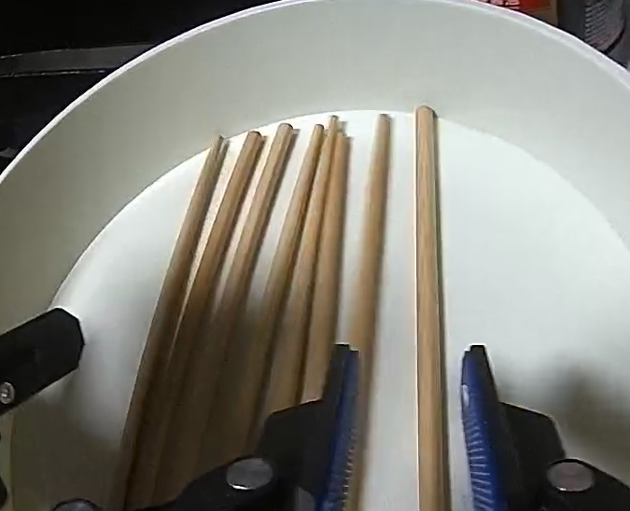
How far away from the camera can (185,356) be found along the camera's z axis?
21.6 centimetres

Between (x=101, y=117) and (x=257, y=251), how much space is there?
96 mm

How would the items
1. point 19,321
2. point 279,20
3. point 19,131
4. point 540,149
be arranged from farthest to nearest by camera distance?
point 19,131
point 19,321
point 279,20
point 540,149

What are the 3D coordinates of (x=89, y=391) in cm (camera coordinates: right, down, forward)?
(-9.6, 5.7, 22.5)

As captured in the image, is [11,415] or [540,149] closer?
[540,149]

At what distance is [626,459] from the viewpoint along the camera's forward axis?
145 mm

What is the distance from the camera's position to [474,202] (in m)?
0.207

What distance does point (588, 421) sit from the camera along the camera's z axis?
0.155 metres

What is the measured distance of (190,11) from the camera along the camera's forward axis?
0.337 metres

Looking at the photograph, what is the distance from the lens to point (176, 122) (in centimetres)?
25.7

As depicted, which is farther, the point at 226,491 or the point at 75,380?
the point at 75,380

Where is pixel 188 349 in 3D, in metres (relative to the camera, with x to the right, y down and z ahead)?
(-0.049, 0.036, 0.217)

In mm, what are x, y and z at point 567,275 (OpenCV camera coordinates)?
(84, 7, 180)

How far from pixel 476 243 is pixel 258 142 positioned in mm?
112

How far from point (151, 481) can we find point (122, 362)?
5.4cm

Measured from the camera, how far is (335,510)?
0.082m

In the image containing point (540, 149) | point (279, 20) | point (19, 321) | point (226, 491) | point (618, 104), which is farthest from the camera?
point (19, 321)

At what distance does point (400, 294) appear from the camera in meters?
0.199

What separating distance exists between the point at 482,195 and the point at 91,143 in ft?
0.565

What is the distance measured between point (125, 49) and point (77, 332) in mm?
305

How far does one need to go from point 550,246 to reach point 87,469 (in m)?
0.196

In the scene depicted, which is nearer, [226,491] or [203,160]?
[226,491]

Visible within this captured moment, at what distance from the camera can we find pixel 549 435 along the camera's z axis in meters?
0.086
